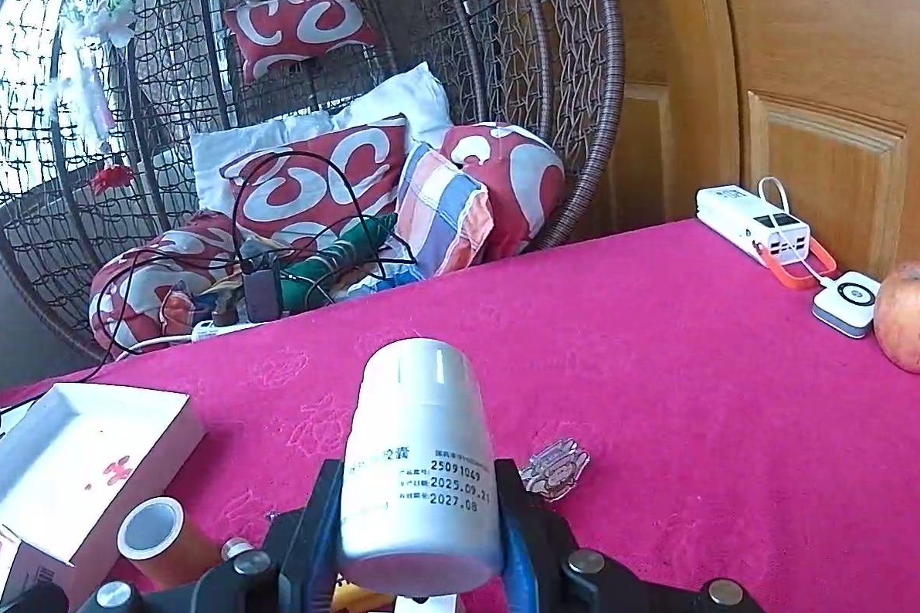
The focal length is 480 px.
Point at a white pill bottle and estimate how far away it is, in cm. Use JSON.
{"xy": [418, 458], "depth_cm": 9.7}
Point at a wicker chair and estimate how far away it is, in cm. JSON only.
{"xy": [299, 96], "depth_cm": 98.6}
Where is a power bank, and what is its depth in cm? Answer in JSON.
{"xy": [763, 228], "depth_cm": 37.5}
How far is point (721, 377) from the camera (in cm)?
29.2
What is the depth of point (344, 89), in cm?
98.7
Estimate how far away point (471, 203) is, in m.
0.500
